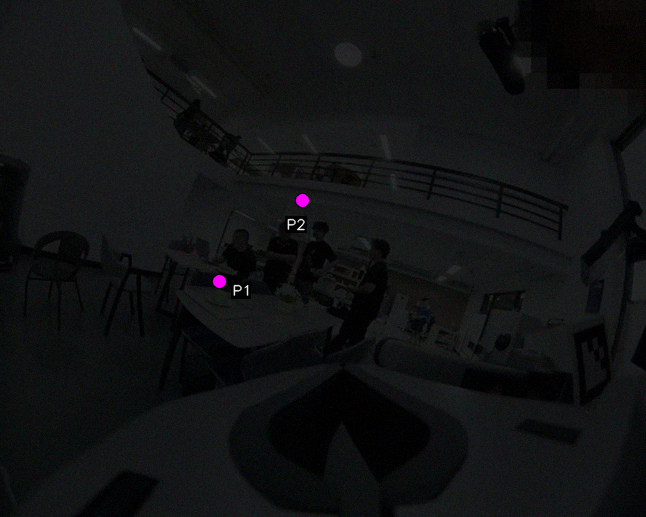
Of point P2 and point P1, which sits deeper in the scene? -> point P2
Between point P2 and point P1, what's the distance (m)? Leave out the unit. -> 3.2
